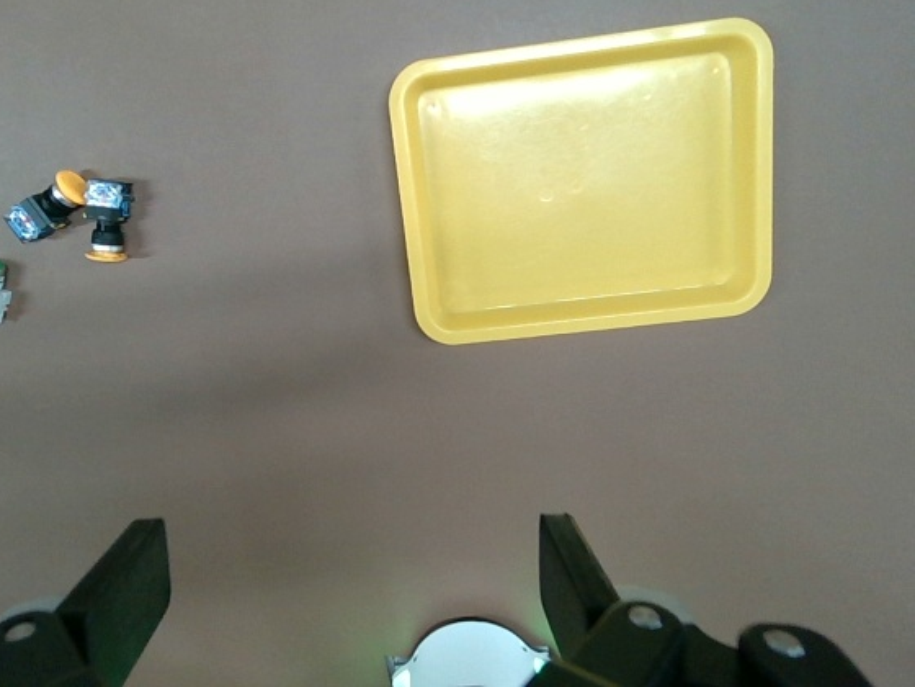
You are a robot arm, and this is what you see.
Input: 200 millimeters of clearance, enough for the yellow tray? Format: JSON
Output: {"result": false}
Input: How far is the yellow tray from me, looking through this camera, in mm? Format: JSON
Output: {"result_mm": 594}
